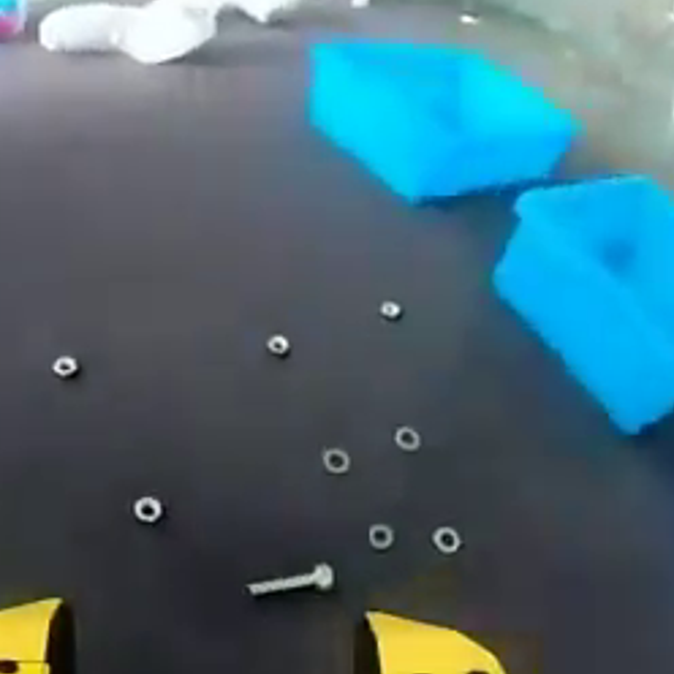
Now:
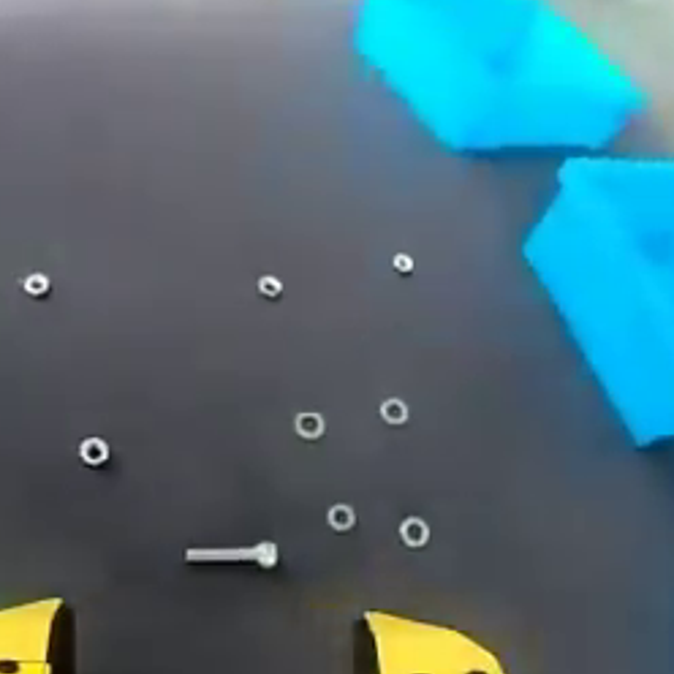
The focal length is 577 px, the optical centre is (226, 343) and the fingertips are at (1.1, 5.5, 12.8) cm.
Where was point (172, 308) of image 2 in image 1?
[191, 374]
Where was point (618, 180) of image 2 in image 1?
[570, 203]
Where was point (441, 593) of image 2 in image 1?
[478, 589]
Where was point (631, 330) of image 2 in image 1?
[603, 333]
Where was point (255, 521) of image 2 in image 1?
[304, 551]
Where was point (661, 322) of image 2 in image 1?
[629, 321]
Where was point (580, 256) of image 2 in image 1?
[545, 277]
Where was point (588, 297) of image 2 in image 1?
[559, 312]
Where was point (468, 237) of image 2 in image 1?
[443, 278]
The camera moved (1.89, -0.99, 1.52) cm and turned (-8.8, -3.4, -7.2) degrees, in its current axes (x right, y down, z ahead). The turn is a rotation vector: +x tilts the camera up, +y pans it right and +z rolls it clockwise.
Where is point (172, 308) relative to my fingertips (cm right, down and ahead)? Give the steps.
In image 1: (191, 374)
Lens distortion: small
Corrected for the turn = (191, 374) rotated by (8.8, 3.4, 7.2) degrees = (227, 283)
Disparity in x = 227 - 172 = 55 px
Pixels from centre = 227 - 226 = 1 px
Depth = (focal length · move right - pixels from centre · move ahead) / disparity = (577 · 1.89 - 1 · 1.52) / 55 = (1090.53 - 1.52) / 55 = 1089.01 / 55 = 19.8 cm
Right of the camera = (x - centre x) · depth / focal length = (172 - 226) · 19.8 / 577 = -1.9 cm
Down from the camera = (y - centre y) · depth / focal length = (308 - 343) · 19.8 / 577 = -1.2 cm
From the fingertips = (right, down, depth) - fingertips = (-1.9, -1.2, 19.8) - (1.1, 5.5, 12.8) = (-3.0, -6.7, 7.0) cm
Is that point where the fingertips would close? no
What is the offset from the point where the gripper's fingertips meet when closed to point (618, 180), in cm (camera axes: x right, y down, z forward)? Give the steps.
In image 1: (570, 203)
Lens distortion: too large to triangulate
Depth by eye ≈ 21.0 cm
Right of the camera ≈ 17.8 cm
Down from the camera ≈ -7.4 cm
From the fingertips = (right, down, depth) - fingertips = (17.8, -7.4, 21.0) - (1.1, 5.5, 12.8) = (16.7, -12.9, 8.2) cm
Is that point where the fingertips would close? no
